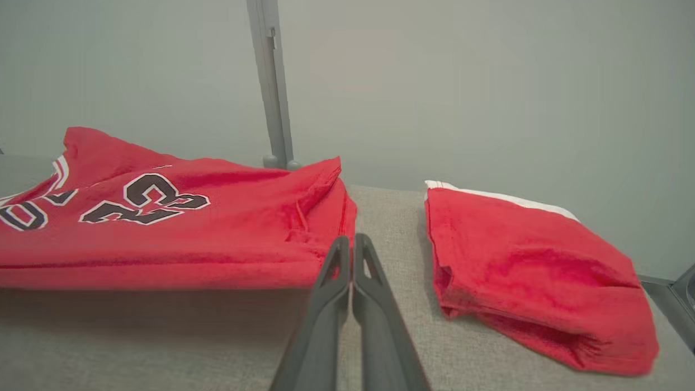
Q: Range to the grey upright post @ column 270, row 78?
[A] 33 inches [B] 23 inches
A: [B] 23 inches
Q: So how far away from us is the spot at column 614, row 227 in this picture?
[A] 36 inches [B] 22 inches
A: [B] 22 inches
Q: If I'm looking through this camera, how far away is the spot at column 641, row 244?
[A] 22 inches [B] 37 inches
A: [A] 22 inches
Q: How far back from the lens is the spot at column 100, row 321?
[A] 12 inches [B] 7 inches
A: [B] 7 inches
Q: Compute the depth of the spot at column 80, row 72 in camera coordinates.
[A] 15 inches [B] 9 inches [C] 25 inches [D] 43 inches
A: [C] 25 inches
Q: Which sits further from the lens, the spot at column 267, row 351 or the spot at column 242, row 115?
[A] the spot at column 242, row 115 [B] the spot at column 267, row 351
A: [A] the spot at column 242, row 115
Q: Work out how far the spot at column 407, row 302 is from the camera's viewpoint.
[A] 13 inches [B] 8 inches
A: [B] 8 inches
